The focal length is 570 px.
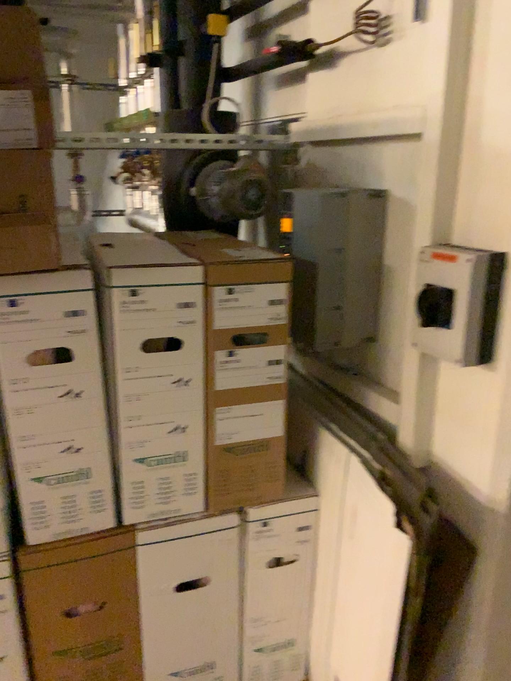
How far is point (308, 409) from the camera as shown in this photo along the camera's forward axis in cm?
156

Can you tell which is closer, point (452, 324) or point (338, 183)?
point (452, 324)

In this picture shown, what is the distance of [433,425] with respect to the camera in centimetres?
143

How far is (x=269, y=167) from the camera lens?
5.57 ft

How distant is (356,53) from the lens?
1.58 metres

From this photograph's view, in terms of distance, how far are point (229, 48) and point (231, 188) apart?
0.81 meters

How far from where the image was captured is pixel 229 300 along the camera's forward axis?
126 cm

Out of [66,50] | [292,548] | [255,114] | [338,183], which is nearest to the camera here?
[292,548]

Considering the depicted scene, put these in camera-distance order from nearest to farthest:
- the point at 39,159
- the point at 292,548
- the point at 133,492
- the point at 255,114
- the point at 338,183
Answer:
the point at 39,159 → the point at 133,492 → the point at 292,548 → the point at 338,183 → the point at 255,114

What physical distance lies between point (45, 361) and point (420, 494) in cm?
87

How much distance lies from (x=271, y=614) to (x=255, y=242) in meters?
1.07

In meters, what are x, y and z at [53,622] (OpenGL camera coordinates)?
(-0.47, -0.68, -1.33)

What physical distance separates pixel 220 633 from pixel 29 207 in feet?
3.86

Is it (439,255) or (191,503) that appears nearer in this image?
(439,255)

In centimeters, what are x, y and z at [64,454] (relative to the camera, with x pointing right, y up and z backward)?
(-42, -27, -124)

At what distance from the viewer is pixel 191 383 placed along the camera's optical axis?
130 cm

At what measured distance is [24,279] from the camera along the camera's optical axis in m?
1.11

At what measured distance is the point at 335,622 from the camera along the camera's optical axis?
4.38ft

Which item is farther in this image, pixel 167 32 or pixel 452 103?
pixel 167 32

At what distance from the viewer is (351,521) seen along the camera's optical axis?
1273 mm

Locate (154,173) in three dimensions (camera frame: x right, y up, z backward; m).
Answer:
(-0.52, 0.83, -2.93)

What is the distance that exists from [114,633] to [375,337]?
100cm

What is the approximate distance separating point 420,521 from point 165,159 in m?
2.32
